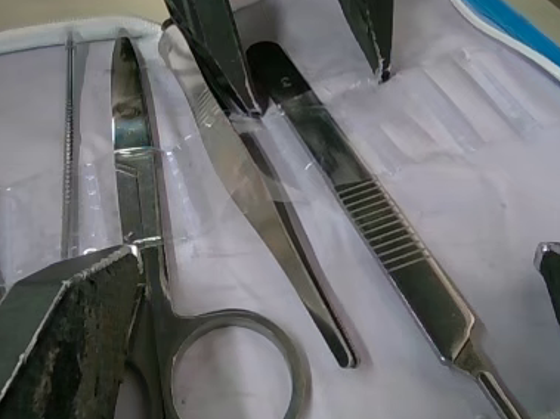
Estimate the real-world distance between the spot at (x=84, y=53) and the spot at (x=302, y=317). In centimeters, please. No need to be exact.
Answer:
around 11 centimeters
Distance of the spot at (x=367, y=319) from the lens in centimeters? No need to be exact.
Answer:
around 10 centimeters
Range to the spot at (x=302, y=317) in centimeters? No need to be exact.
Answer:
around 10 centimeters
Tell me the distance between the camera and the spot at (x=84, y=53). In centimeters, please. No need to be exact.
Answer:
around 17 centimeters
